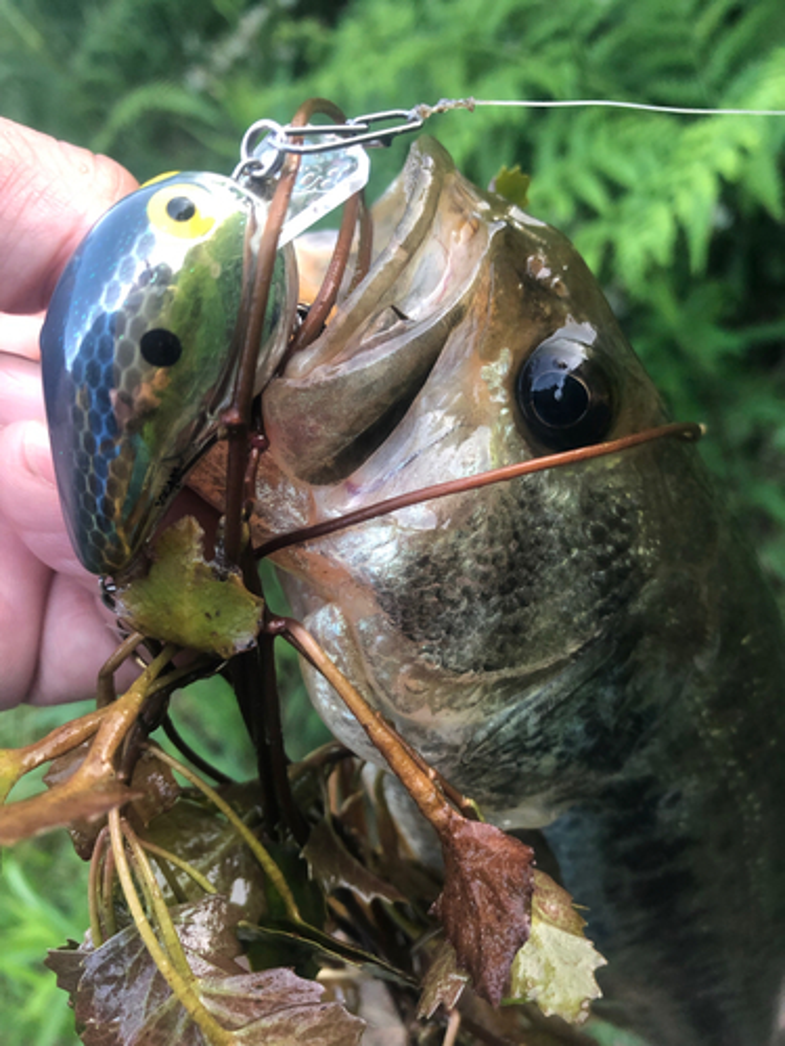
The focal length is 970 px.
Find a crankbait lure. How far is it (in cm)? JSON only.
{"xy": [168, 335], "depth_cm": 12.8}
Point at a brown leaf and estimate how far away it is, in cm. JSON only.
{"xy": [484, 900], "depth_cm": 12.8}
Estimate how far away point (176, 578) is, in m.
0.137
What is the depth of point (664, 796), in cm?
19.2
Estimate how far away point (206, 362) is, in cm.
13.1
